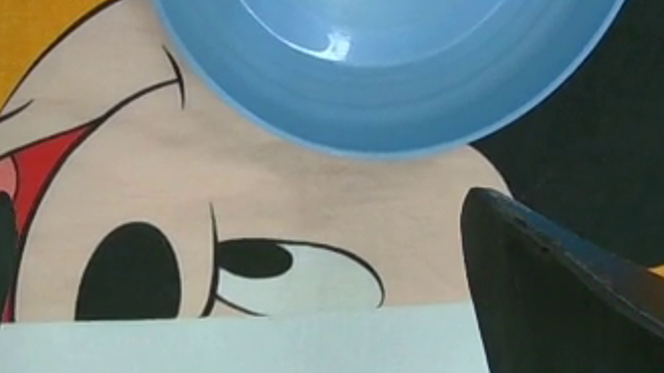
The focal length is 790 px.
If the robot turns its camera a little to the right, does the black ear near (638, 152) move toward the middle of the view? Yes
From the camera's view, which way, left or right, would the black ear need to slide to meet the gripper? Left
